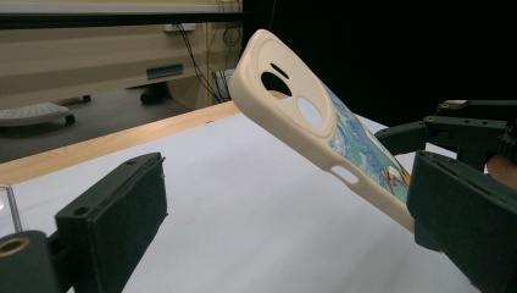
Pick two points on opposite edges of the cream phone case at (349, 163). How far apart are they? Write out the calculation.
True span: about 12.6 cm
Endpoints: (241, 55), (413, 227)
Apparent span = sqrt((413 - 241)^2 + (227 - 55)^2) = 243 px
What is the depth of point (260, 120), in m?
0.11
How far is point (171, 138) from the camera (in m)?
0.43
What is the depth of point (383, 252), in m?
0.27
